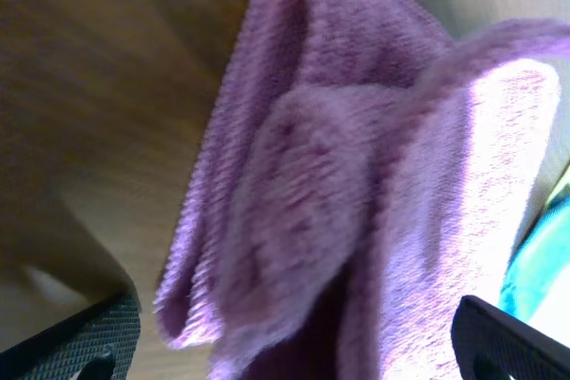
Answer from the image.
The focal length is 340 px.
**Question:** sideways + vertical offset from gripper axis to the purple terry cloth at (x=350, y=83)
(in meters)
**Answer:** 0.016m to the right, 0.058m up

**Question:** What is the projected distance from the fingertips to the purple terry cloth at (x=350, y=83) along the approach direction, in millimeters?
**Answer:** about 20mm

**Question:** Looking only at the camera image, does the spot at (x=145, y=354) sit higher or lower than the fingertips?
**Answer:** lower

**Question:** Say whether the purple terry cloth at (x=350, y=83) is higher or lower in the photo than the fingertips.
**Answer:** higher

